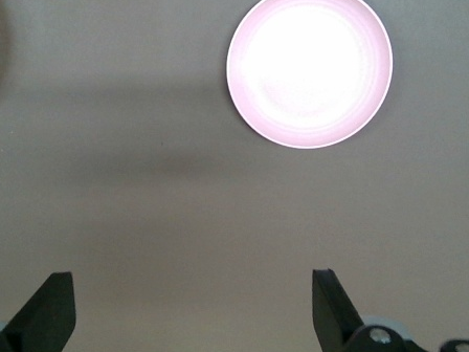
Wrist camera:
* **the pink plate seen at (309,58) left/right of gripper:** Right.
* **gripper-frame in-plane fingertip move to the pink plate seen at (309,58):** 12.4 centimeters to the right, 10.9 centimeters up.
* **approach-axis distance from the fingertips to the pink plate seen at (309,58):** 34.9 centimeters.
